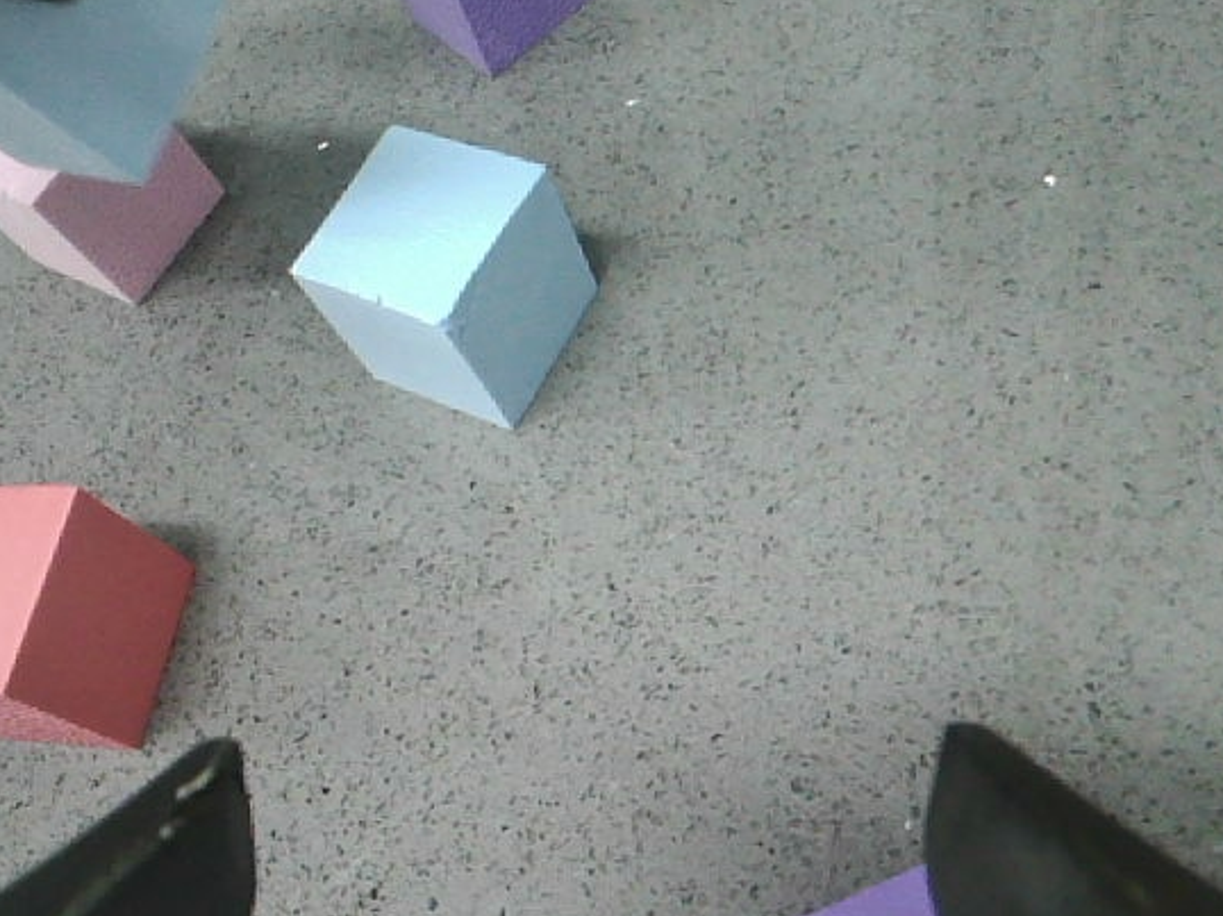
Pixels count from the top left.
[request] Edge to edge, how wide is the standing blue block at pixel (448, 269)?
[reply] 8.3 centimeters
[request] I'm wondering how far the standing blue block at pixel (448, 269) is from the held block at pixel (62, 60).
[reply] 11.1 centimeters
